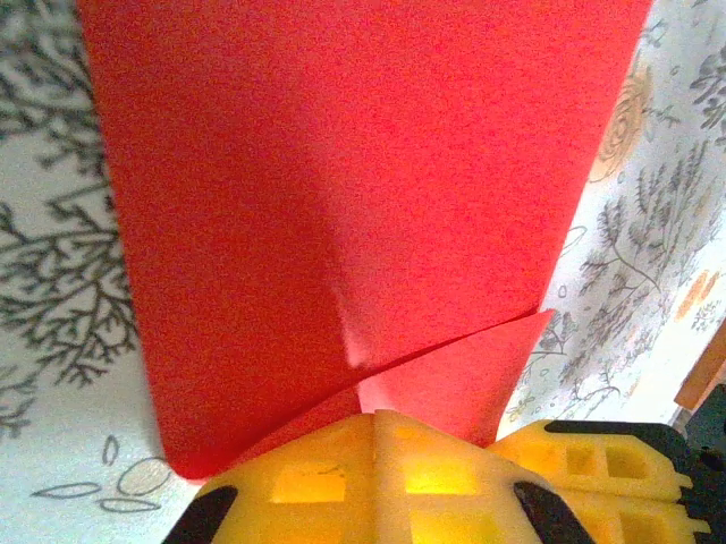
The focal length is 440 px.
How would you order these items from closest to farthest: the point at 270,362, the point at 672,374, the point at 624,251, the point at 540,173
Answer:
the point at 270,362 < the point at 540,173 < the point at 624,251 < the point at 672,374

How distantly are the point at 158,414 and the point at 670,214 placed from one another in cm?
19.2

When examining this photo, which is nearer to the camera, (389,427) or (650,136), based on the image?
(389,427)

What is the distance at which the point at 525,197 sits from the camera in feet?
0.288

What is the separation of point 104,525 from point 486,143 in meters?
0.082

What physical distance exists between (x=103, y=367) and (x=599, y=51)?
0.097m

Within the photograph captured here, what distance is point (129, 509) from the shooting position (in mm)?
65

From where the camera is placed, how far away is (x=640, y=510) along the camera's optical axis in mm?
113

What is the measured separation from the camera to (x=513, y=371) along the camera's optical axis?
0.127 metres

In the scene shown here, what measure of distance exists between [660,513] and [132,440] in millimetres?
124

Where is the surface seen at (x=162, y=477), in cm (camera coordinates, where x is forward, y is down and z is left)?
(6.7, 3.1, 3.1)

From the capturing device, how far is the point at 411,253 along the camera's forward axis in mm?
73

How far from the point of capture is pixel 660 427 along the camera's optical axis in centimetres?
13.4

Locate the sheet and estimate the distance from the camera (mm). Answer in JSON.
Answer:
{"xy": [340, 194], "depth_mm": 58}

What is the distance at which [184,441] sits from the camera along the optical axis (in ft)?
0.211

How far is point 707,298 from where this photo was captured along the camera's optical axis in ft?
1.044

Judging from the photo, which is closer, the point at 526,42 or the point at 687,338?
the point at 526,42

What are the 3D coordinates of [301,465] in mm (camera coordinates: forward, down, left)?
(71, 31, 11)
